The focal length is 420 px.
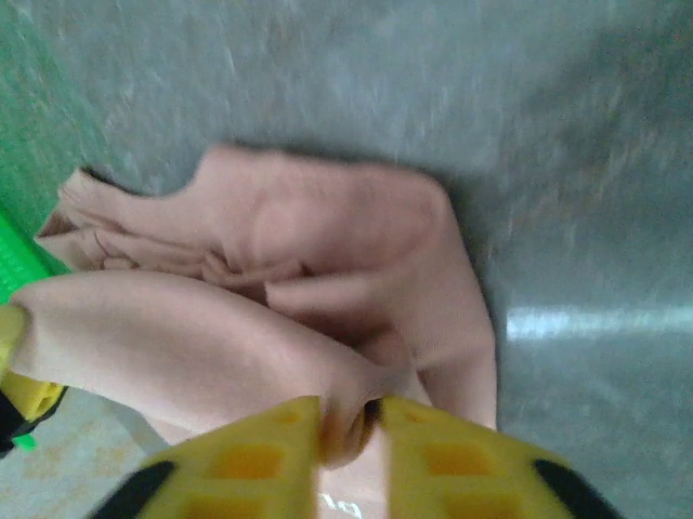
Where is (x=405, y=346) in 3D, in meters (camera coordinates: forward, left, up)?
(0.126, -0.016, -0.027)

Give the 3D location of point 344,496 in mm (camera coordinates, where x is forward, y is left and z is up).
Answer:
(174, 3, -100)

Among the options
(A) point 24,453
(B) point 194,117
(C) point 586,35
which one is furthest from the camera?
(A) point 24,453

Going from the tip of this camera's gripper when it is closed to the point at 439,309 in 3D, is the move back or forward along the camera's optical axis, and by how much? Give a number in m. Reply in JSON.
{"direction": "forward", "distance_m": 0.027}

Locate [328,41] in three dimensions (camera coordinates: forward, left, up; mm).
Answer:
(110, 6, 56)

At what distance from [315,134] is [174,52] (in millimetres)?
63

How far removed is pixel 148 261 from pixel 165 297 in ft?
0.202

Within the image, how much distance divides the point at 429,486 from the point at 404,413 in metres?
0.022

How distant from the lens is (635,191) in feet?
0.288

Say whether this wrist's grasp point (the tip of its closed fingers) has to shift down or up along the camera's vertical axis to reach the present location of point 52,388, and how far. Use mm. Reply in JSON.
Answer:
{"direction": "down", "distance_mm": 50}

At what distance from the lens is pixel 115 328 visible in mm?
176

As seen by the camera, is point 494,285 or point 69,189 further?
point 69,189

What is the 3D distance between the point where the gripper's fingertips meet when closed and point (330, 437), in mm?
7

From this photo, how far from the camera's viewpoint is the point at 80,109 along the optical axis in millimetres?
204

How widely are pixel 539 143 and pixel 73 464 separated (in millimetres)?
822

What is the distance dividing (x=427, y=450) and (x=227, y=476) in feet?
0.109

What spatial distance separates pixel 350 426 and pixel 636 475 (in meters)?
0.096

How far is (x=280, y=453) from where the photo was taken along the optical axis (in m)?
0.069

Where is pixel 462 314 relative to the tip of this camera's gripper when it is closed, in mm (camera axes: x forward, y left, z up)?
(27, -31, 19)

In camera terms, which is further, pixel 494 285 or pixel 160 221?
pixel 160 221

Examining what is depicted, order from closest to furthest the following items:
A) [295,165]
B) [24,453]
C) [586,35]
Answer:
[586,35]
[295,165]
[24,453]

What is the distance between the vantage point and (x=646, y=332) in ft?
0.334

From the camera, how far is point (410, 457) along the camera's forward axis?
2.57 inches

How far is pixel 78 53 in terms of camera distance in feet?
0.589

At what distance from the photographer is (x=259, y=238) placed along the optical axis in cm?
15.6

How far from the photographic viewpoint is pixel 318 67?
0.380ft
